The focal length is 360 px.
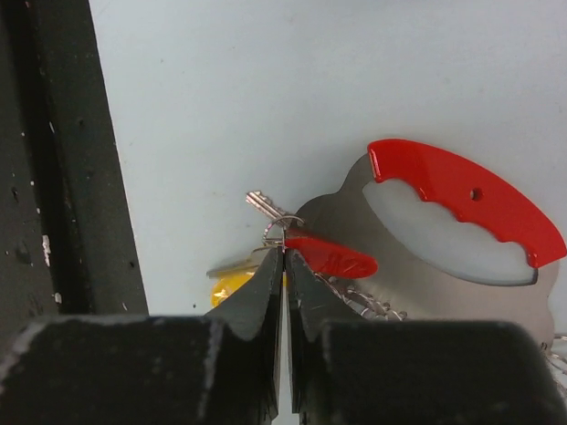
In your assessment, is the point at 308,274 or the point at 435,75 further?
the point at 435,75

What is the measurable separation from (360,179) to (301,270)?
0.077 metres

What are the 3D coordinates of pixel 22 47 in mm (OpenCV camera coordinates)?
(-132, -83, 181)

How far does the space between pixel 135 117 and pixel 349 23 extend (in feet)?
0.387

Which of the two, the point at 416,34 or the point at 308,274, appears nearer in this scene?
the point at 308,274

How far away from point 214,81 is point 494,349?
175 millimetres

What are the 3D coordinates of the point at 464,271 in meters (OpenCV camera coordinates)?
(0.095, 0.031, 0.185)

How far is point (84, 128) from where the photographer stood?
7.28 inches

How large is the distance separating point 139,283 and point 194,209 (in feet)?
0.164

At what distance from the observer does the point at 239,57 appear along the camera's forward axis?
0.589ft

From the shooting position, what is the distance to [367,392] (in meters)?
0.037

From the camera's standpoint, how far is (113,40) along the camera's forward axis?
0.178 meters

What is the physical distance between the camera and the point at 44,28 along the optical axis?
186mm

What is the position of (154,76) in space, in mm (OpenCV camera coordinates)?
(-64, -68, 179)

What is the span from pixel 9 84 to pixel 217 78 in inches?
3.98

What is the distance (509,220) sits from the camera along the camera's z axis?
18.0 centimetres

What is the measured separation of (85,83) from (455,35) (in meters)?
0.192

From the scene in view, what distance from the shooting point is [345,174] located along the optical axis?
18.2 centimetres

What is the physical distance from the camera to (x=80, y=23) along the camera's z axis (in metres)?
0.182

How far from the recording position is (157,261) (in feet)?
0.593

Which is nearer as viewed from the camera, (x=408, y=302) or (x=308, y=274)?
(x=308, y=274)
